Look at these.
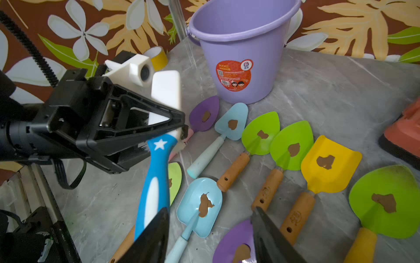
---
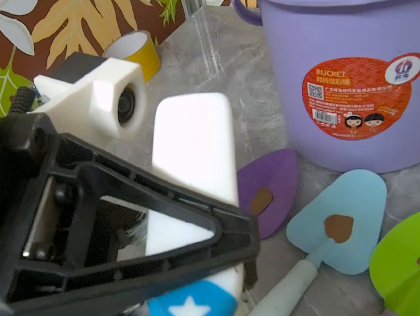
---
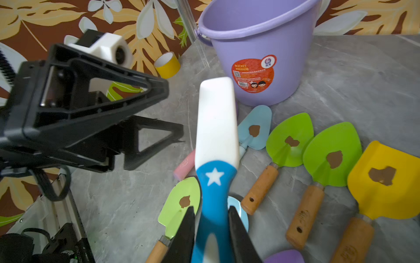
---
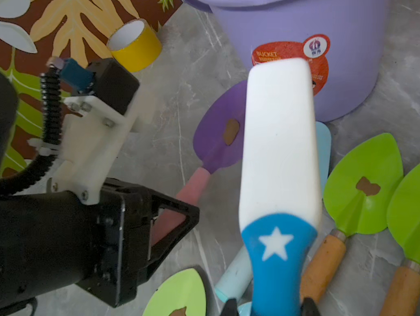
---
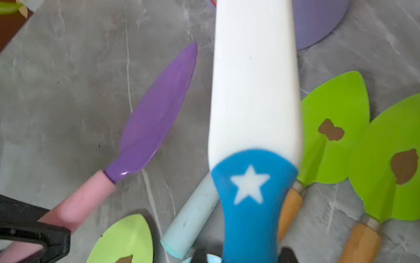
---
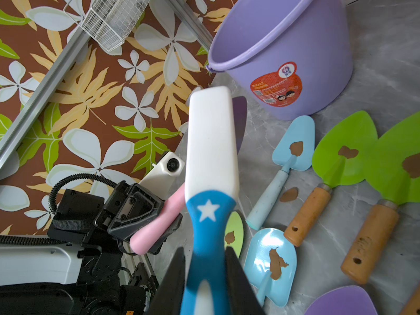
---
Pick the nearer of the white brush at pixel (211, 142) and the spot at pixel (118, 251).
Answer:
That would be the white brush at pixel (211, 142).
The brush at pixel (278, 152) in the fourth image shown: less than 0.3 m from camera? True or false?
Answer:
True.
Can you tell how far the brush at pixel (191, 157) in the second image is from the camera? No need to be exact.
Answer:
It's 0.13 m away.
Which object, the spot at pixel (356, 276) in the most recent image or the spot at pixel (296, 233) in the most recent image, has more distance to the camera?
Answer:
I'd go with the spot at pixel (296, 233) in the most recent image.
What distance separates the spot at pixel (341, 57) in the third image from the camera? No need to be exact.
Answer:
Looks like 0.34 m.
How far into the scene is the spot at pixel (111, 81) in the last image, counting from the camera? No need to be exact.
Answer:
It's roughly 0.55 m from the lens.
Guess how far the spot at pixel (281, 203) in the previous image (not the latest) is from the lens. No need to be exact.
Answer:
0.10 m or so.
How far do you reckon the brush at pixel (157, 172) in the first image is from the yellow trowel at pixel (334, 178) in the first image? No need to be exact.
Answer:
Roughly 0.29 m in a straight line.
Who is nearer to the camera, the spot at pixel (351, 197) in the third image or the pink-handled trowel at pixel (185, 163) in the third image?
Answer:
The spot at pixel (351, 197) in the third image.
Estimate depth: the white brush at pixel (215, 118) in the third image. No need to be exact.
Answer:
Its depth is about 0.12 m.
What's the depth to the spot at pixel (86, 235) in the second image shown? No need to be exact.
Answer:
Somewhere near 0.11 m.
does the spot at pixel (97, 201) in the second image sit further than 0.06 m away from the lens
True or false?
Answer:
True.
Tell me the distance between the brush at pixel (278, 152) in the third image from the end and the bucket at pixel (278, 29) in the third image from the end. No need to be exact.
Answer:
Around 0.14 m.
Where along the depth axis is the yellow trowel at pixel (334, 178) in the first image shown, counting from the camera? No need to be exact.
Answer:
About 0.25 m.
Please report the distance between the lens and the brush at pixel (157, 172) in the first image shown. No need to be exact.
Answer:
About 0.12 m from the camera.
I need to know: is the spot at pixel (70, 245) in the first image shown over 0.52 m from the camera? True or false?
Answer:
False.
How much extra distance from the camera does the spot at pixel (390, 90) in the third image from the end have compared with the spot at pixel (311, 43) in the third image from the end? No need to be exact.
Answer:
by 0.08 m
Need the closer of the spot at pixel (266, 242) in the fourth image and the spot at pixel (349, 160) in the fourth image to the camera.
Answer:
The spot at pixel (266, 242) in the fourth image is in front.
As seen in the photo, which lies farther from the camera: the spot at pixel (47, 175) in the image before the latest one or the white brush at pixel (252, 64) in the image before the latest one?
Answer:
The farther one is the spot at pixel (47, 175) in the image before the latest one.
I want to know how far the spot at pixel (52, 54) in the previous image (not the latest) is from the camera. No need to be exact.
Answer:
Depth: 0.48 m.
